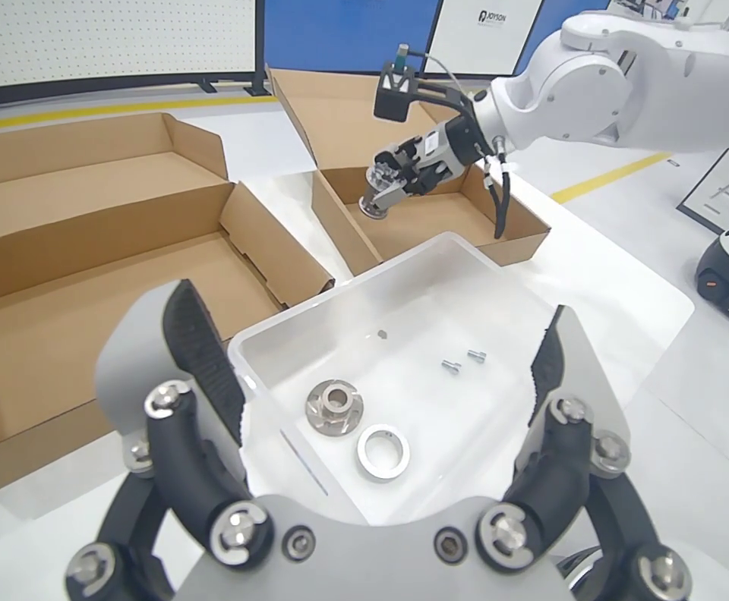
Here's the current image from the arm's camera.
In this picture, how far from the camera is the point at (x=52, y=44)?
131.6 centimetres
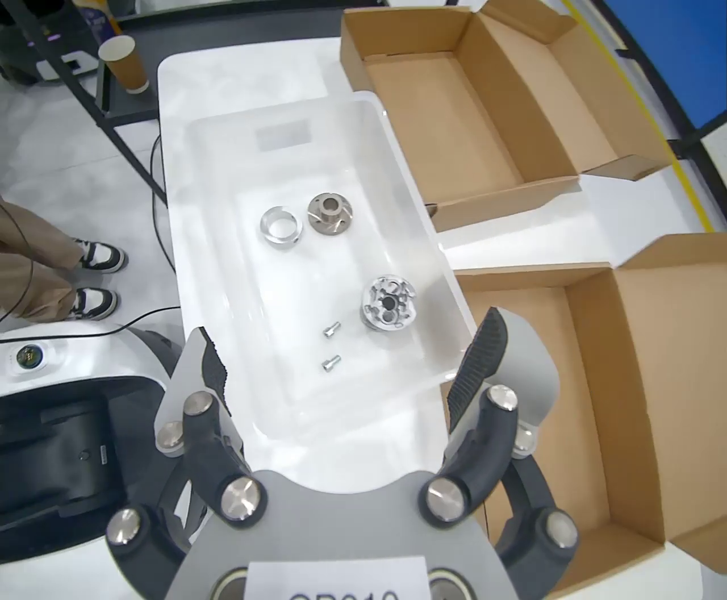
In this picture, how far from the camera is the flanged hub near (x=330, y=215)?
32.0 centimetres
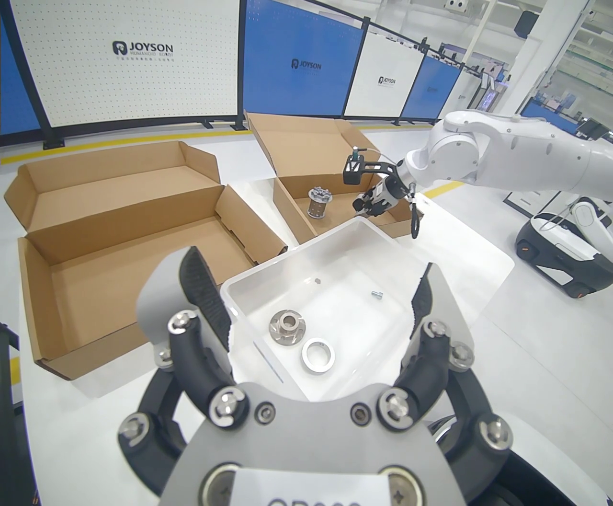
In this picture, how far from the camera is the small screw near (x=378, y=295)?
44.0 centimetres
